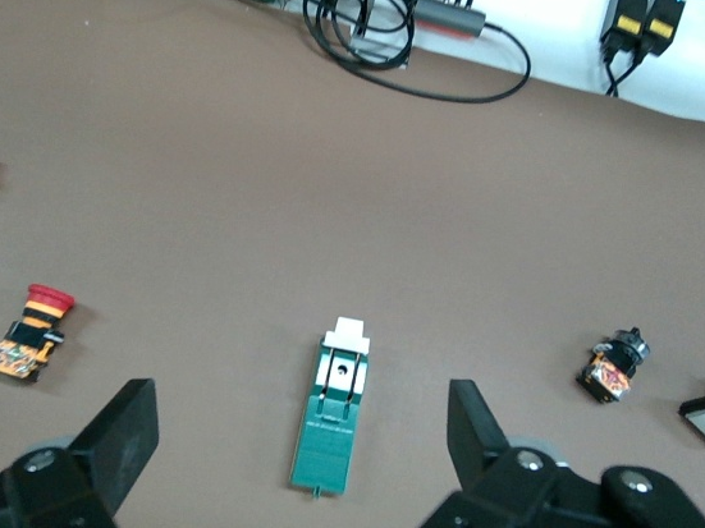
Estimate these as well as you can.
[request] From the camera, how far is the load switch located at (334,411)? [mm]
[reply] ~404 mm
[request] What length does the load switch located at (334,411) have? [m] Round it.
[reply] ~0.14 m
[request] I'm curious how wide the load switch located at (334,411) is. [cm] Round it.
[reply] ~4 cm
